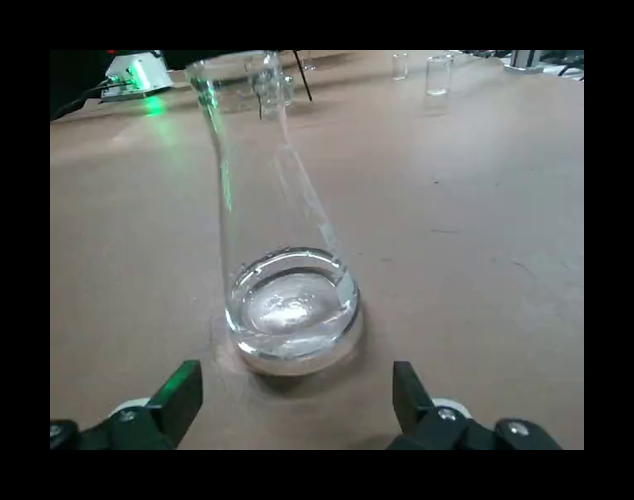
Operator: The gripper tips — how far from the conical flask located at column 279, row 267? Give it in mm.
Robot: approximately 94 millimeters
